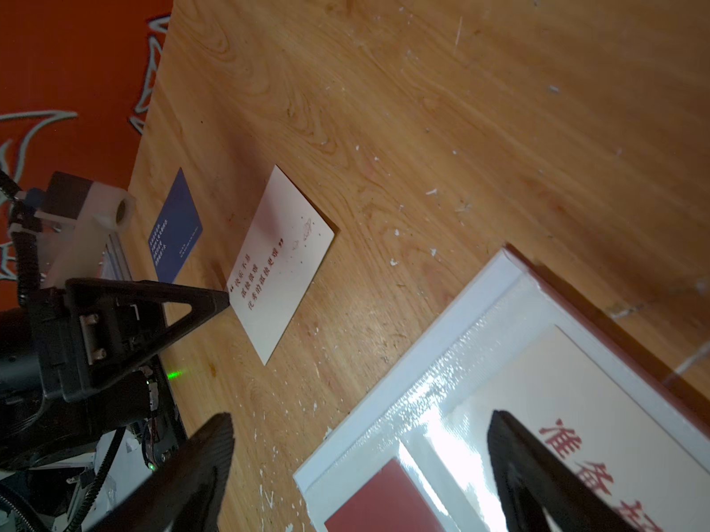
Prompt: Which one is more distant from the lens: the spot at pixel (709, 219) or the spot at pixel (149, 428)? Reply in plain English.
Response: The spot at pixel (149, 428) lies farther out.

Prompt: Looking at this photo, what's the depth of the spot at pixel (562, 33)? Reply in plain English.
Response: The camera is 0.137 m from the spot at pixel (562, 33).

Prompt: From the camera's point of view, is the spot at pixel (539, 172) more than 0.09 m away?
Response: Yep

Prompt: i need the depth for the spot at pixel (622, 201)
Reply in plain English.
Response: Roughly 0.125 m.

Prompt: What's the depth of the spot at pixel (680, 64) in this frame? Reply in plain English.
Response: It's 0.114 m away.

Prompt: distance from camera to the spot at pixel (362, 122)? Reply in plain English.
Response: I'd say 0.208 m.

